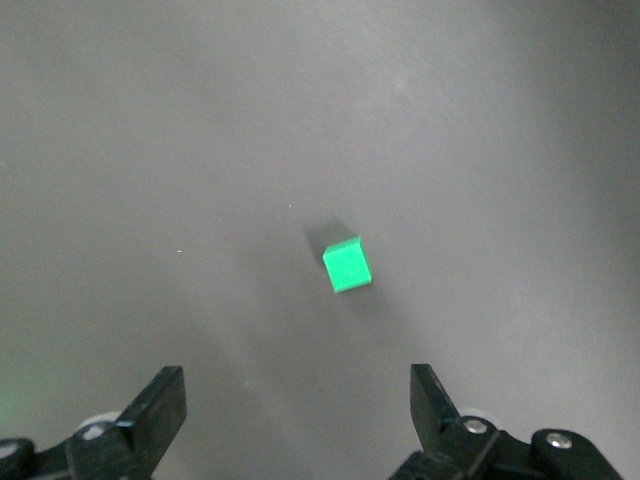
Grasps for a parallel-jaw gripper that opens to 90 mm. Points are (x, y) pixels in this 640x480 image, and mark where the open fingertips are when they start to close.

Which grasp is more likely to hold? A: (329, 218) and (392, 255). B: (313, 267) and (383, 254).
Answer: B

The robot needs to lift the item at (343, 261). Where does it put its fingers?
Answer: [[320, 269], [377, 252]]

